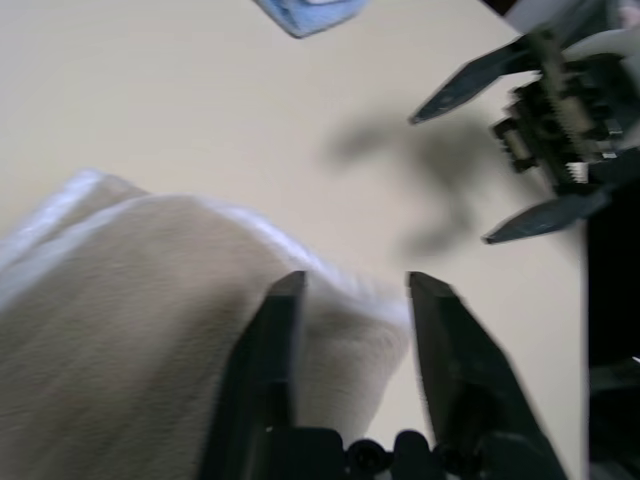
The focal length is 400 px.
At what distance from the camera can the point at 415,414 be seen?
0.210 m

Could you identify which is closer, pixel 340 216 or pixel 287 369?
pixel 287 369

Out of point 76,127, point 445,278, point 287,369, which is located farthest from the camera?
point 445,278

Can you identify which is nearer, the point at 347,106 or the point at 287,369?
the point at 287,369

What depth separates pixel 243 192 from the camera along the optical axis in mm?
226

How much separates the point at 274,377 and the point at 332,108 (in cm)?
25.5

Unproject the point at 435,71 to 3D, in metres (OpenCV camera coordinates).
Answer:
(0.117, -0.173, 0.394)

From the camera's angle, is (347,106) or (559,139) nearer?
(559,139)

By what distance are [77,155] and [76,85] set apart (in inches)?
1.83

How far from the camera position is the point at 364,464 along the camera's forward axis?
62 mm

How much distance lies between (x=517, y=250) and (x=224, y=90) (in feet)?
0.830

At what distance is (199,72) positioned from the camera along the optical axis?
0.831ft

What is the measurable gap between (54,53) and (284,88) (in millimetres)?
138

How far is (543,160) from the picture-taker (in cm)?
22.7

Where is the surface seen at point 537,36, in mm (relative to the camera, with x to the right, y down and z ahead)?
(120, -114, 216)

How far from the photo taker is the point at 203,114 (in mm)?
239

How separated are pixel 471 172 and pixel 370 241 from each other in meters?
0.145

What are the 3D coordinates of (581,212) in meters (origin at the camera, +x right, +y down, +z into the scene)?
(0.143, -0.017, 0.214)

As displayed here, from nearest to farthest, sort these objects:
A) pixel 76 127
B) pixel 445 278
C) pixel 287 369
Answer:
pixel 287 369, pixel 76 127, pixel 445 278

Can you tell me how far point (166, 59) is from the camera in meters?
0.246

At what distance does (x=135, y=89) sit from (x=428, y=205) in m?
0.207

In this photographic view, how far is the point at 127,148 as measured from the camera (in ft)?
0.677

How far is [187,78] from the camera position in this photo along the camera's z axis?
24.7 cm
